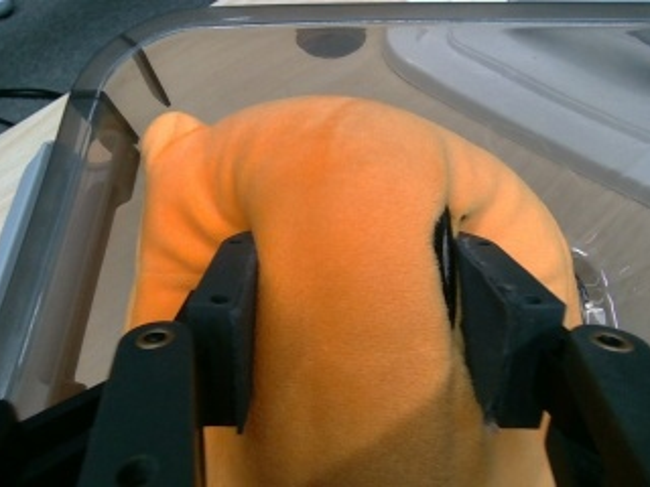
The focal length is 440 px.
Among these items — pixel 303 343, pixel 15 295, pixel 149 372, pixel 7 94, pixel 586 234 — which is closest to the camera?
pixel 149 372

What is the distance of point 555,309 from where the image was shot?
0.07m

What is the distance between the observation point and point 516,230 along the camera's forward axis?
0.396ft

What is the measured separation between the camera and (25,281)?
0.360 feet

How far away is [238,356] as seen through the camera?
0.07 meters

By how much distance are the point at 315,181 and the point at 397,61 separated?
23.3 centimetres

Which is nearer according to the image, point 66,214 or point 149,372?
point 149,372

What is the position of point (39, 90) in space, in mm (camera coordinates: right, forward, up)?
(-755, 1144, 406)

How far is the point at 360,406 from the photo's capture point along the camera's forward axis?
8.2cm

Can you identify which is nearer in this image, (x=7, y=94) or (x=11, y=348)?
(x=11, y=348)

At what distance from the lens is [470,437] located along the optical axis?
0.08 m

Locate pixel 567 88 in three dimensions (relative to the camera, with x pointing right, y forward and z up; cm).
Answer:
(15.7, 28.7, 10.1)

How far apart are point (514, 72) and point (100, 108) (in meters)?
0.26

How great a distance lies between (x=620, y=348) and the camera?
6.7cm

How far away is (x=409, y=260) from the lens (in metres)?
0.09

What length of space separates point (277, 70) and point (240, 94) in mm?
31

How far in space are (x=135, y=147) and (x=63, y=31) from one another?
140.5 cm
